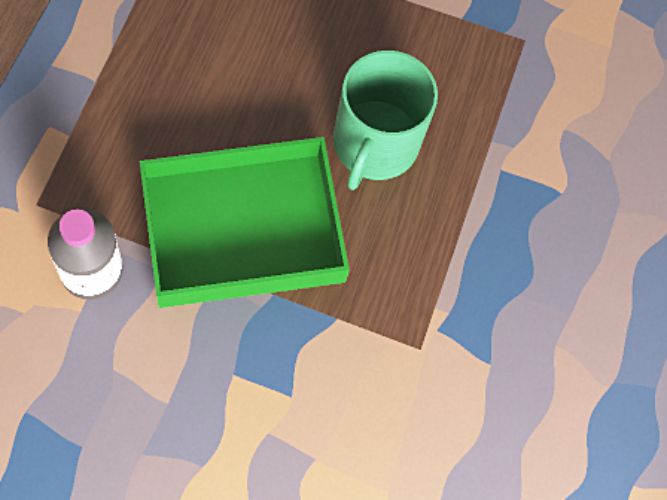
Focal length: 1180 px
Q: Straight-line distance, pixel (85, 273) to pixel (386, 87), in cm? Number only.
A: 35.8
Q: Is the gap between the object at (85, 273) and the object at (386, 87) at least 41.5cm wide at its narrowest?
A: No.
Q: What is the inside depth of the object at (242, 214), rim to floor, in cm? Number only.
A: 3.5
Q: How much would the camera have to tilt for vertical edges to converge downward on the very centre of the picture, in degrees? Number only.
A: 20
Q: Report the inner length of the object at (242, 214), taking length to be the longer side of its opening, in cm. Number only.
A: 17.4
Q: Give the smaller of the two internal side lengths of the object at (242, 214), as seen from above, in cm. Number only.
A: 13.0
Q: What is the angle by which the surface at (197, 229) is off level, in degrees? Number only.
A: 0
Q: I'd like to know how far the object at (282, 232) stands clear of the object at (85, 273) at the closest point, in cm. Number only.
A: 3.0
